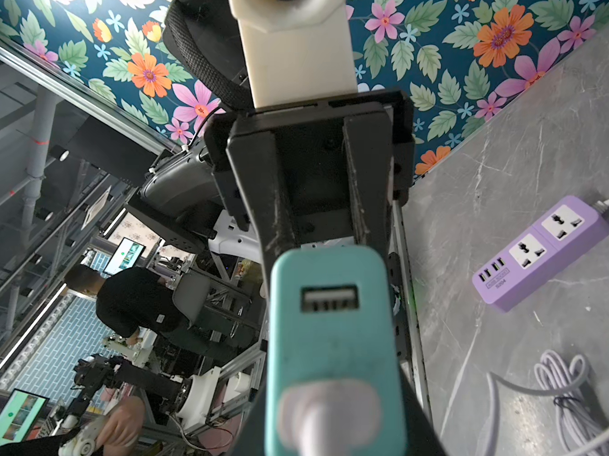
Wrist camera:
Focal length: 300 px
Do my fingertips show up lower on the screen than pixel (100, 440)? no
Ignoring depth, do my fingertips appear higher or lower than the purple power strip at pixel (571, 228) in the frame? lower
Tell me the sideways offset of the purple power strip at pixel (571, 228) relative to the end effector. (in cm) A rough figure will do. 28 centimeters to the right
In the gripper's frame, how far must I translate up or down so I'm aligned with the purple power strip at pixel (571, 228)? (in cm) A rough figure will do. 10 centimeters down
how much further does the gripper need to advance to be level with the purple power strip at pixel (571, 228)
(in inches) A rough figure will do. approx. 10 inches
